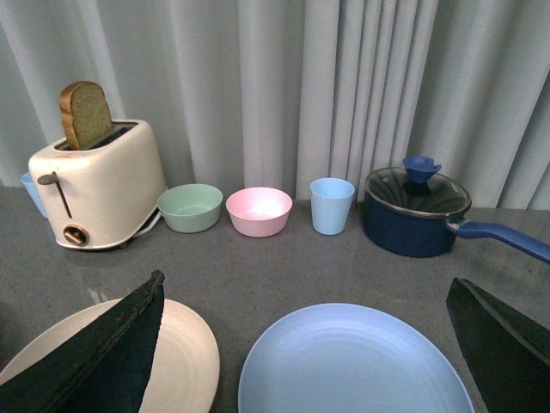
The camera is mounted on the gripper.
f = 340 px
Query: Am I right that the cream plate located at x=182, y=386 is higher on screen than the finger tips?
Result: no
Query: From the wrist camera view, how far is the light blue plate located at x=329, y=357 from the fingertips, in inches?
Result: 12.7
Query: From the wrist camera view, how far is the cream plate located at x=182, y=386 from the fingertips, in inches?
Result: 12.3
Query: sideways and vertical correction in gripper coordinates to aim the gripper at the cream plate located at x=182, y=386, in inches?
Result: left: 4.1, down: 10.3
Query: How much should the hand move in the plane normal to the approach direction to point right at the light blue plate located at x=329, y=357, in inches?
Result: right: 2.1, down: 10.5
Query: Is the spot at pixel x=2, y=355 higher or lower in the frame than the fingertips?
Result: lower
